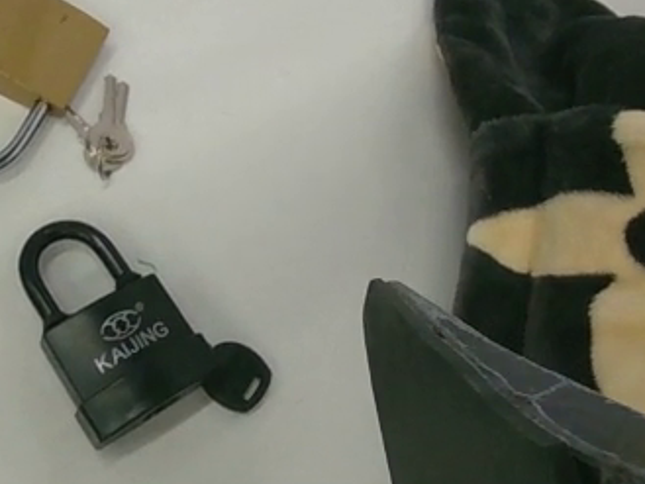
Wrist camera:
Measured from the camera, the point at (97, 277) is 14 in away.
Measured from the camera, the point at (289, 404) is 14 in away.
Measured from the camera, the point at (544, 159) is 15 in away.
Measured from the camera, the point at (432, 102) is 18 in away.
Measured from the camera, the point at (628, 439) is 3 in away.
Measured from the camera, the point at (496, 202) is 15 in away.
